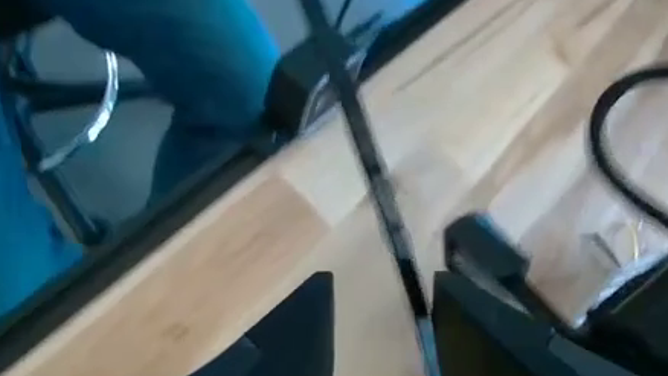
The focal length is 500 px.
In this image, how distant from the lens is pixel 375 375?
25.0 centimetres

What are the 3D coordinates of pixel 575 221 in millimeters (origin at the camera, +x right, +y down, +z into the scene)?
(164, 23, 330)

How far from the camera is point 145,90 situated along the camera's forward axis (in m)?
1.09

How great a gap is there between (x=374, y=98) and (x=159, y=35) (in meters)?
0.33

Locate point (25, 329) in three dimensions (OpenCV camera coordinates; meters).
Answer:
(-0.133, 0.061, 0.210)

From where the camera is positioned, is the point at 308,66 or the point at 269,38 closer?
the point at 308,66

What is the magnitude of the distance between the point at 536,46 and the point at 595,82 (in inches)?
2.23

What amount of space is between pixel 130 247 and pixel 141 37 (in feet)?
1.28

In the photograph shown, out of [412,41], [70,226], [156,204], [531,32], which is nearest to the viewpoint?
[156,204]

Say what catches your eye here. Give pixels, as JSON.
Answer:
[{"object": "zip tie", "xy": [365, 165]}]

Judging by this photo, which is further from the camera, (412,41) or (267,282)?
(412,41)

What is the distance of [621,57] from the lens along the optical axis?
41.6 cm

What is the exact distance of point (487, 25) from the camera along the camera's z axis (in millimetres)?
383

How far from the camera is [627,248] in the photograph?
0.33 meters

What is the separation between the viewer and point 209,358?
230mm

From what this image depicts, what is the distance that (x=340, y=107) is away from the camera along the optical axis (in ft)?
1.01

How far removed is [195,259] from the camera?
24.7 centimetres

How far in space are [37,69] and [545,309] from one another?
3.692 feet
